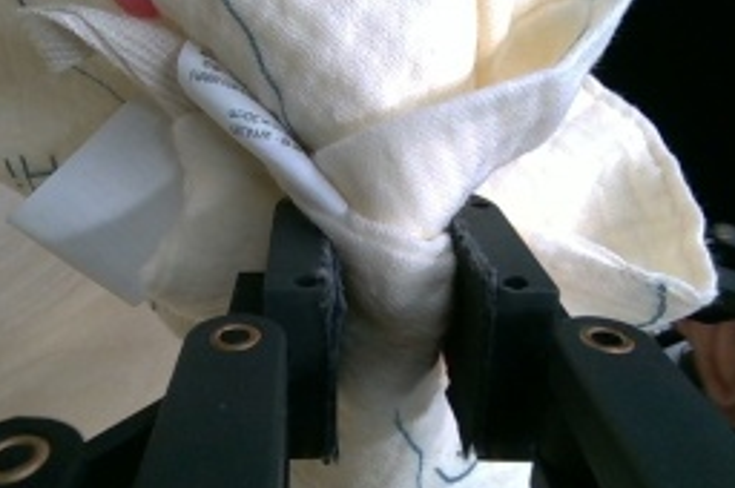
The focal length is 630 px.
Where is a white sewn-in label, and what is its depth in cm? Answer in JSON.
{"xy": [213, 90], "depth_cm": 8.9}
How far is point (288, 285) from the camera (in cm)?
7.7
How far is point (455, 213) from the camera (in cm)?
9.4
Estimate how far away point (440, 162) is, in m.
0.09
